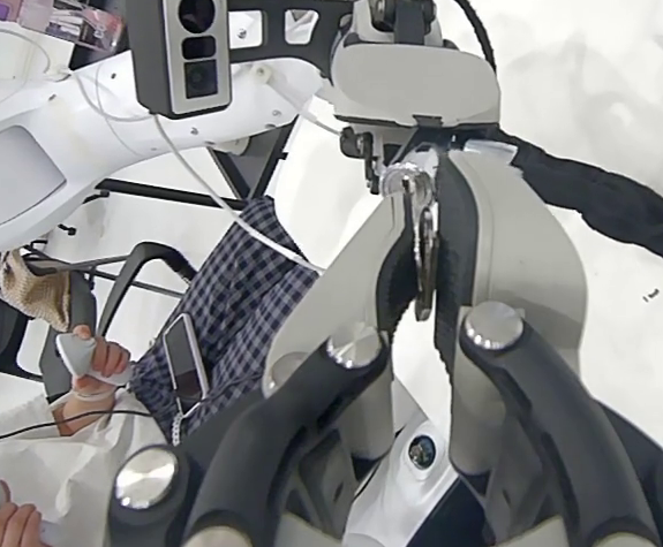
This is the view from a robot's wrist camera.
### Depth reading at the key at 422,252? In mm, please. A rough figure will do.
Approximately 118mm.

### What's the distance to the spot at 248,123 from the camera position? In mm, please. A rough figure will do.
Approximately 397mm.

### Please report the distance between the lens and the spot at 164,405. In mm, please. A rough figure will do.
Approximately 996mm.

